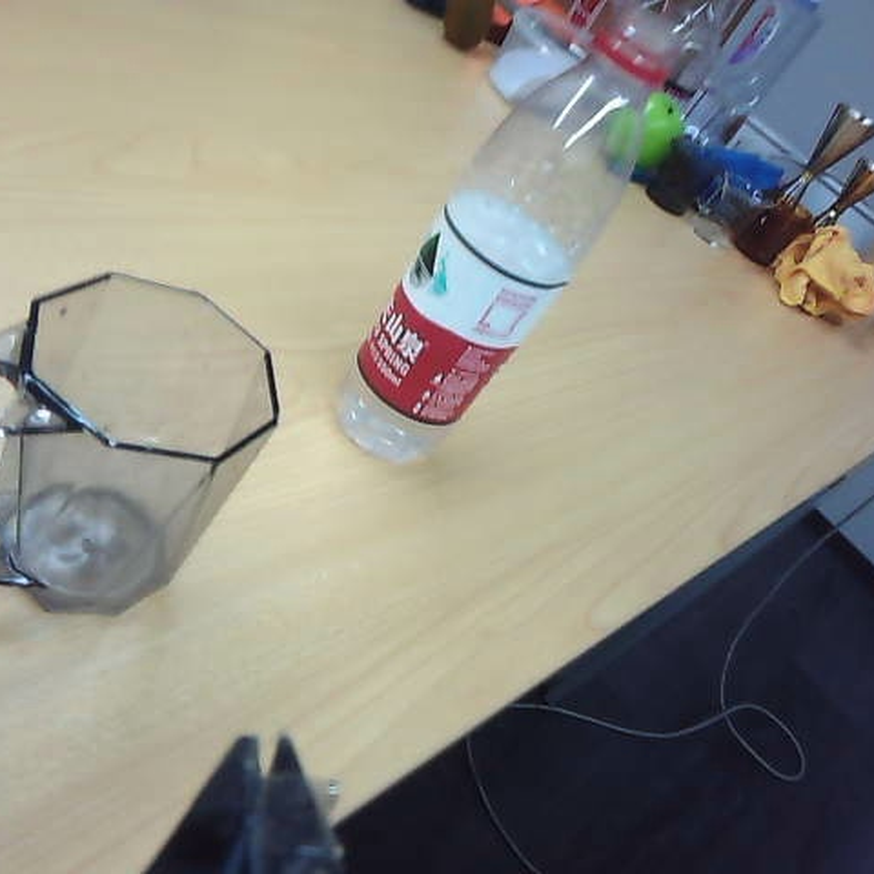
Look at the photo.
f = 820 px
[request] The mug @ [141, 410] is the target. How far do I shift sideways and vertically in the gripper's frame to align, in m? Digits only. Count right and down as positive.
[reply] [-0.067, 0.058]
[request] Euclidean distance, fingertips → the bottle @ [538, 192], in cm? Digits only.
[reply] 29.9
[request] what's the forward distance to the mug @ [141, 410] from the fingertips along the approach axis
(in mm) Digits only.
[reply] 203
